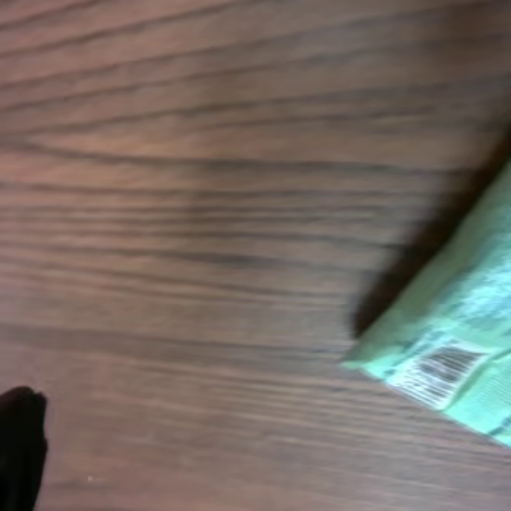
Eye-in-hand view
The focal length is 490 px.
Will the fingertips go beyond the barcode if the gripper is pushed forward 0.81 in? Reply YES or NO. NO.
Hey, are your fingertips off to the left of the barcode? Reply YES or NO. YES.
